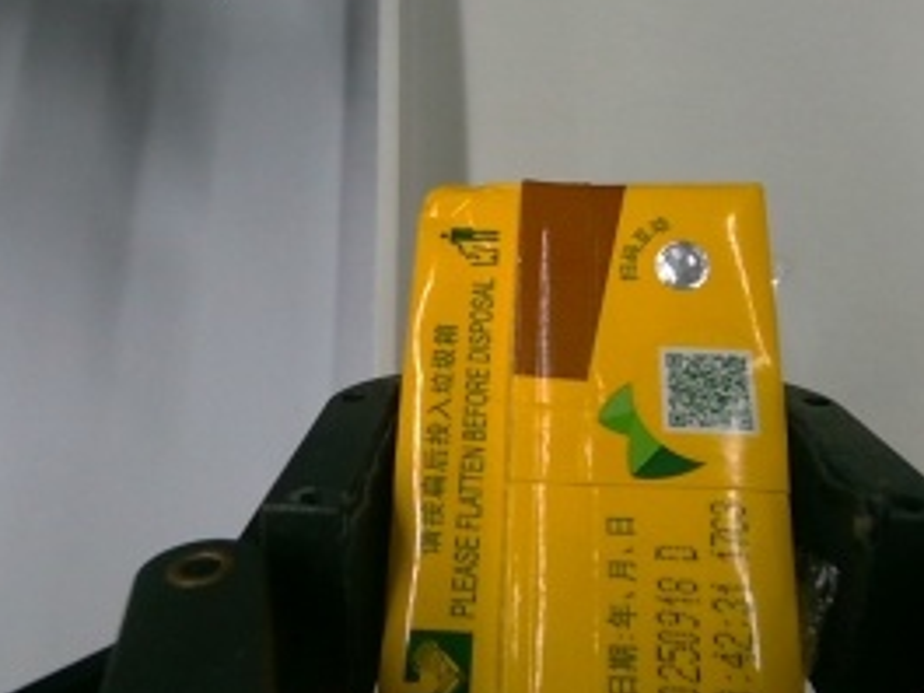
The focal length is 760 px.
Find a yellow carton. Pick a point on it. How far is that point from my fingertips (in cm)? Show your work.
Where the fingertips would meet: at (559, 436), depth ≈ 11.2 cm
Yellow carton: at (589, 649), depth ≈ 6.1 cm
Ahead = object depth - fingertip depth = 6.1 - 11.2 = -5.1 cm
Right of the fingertips ≈ -0.2 cm
Down from the fingertips ≈ 1.3 cm
Straight-line distance = √(ahead² + right² + down²) = √((-5.1)² + (-0.2)² + 1.3²) = 5.3 cm
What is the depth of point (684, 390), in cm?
6.8
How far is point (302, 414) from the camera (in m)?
0.189
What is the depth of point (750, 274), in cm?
7.3
